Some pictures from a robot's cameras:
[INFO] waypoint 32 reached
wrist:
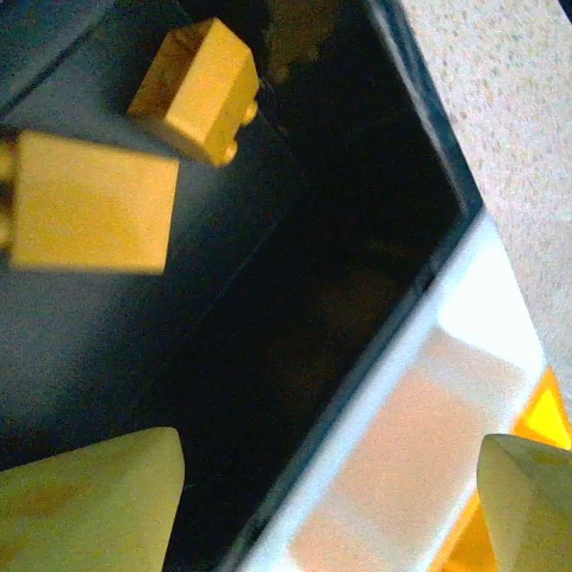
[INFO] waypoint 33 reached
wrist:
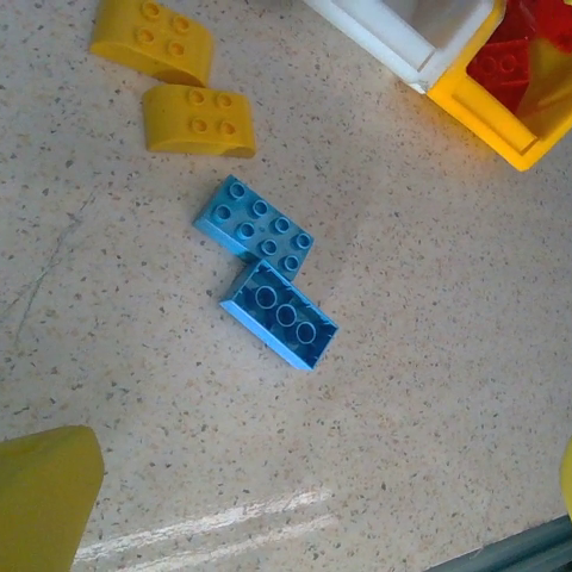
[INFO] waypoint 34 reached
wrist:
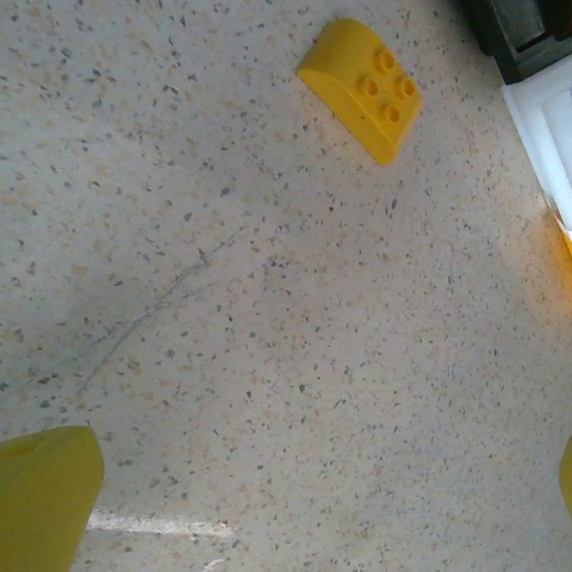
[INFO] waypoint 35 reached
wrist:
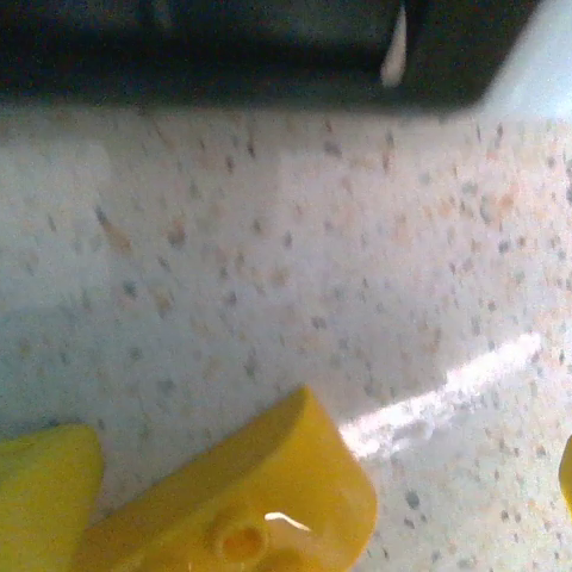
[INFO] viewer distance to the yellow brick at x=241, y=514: 82 millimeters
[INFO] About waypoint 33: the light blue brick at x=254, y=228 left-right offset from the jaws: left: 43 millimeters
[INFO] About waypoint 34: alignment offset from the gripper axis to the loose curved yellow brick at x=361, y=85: right: 12 millimeters and up: 59 millimeters
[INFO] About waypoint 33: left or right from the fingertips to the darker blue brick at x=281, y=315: left
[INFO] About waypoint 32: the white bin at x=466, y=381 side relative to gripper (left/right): right
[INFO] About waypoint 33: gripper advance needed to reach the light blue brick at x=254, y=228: 176 millimeters
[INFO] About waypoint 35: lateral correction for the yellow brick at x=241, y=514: left
